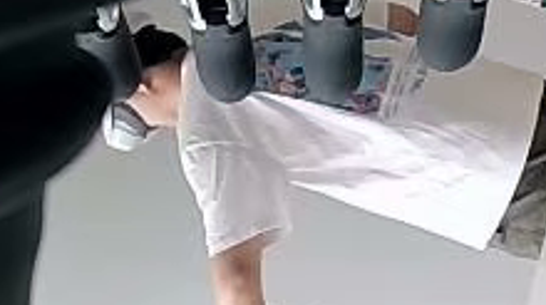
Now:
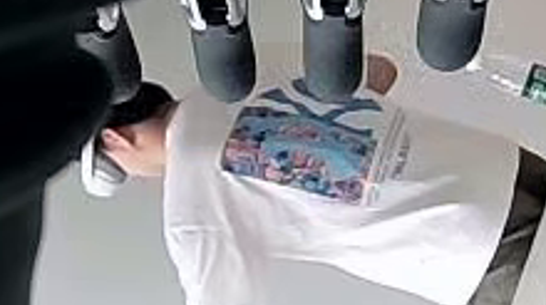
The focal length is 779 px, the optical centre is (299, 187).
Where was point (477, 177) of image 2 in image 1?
[501, 97]
